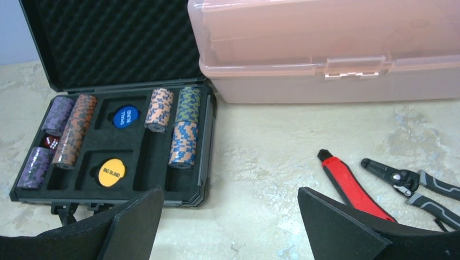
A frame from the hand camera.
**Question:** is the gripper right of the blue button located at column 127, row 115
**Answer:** yes

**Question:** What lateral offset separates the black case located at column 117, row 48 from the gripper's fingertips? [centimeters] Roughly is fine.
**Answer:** left: 21 centimeters

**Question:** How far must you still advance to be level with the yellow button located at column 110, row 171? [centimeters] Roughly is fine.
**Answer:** 17 centimeters

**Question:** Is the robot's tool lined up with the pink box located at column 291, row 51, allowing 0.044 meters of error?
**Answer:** no

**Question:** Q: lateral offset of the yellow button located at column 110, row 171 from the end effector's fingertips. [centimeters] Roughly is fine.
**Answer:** left: 20 centimeters

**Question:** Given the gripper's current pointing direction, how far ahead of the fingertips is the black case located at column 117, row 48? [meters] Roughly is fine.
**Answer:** 0.35 meters

